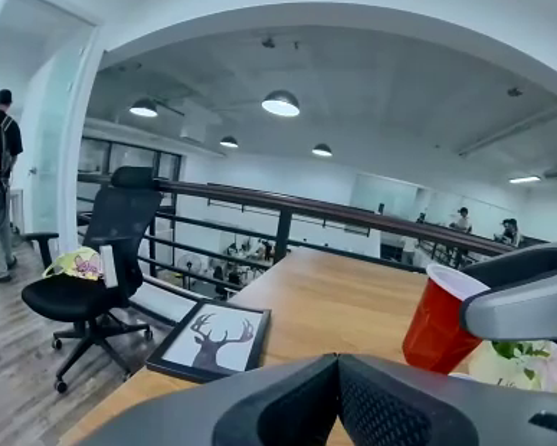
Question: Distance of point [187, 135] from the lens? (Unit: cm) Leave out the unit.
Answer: 499.4

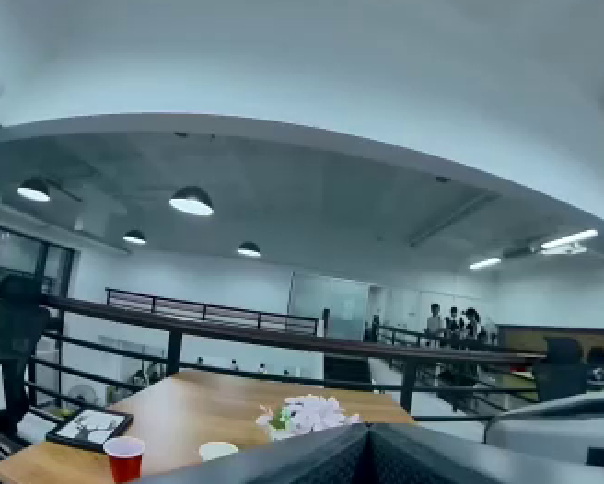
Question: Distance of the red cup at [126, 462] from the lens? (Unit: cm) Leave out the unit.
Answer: 37.4

